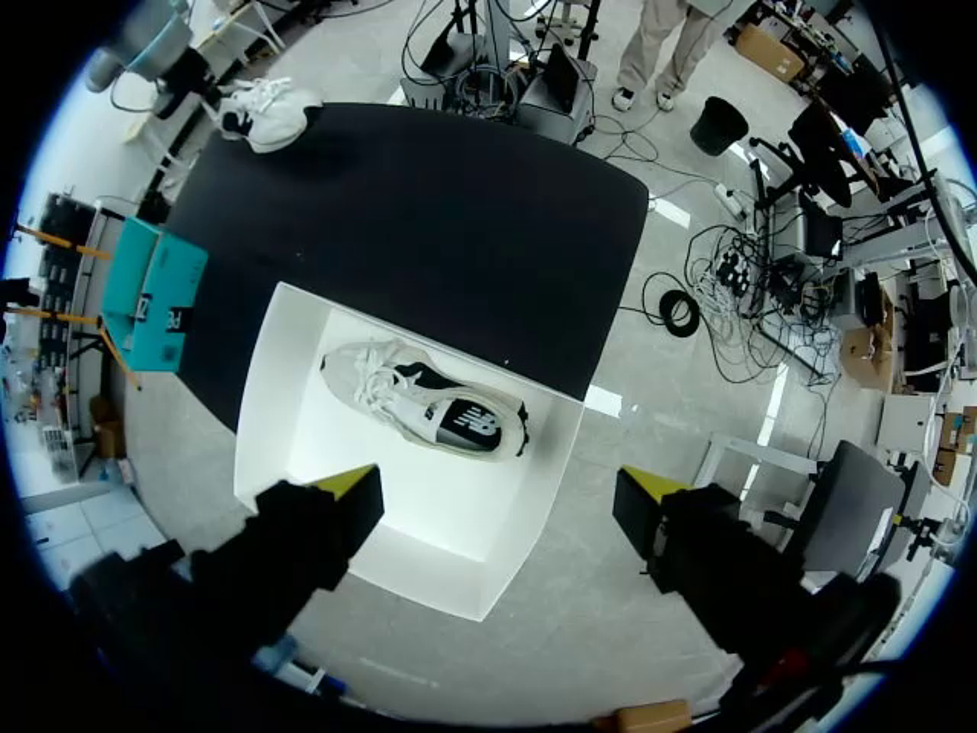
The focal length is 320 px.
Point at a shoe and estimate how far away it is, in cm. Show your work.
Position in the image: (388, 381)
Opposite edges: (406, 437), (439, 371)
Apparent size = √((439 - 406)² + (437 - 371)²) = 74 px
Physical size ≈ 8.9 cm
Distance from the camera = focal length · physical size / apparent size = 320 · 8.9 / 74 = 38.5 cm
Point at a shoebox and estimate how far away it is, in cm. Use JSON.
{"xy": [460, 527], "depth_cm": 44.2}
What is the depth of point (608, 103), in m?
1.217
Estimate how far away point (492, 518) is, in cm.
44.2
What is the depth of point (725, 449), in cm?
114.2
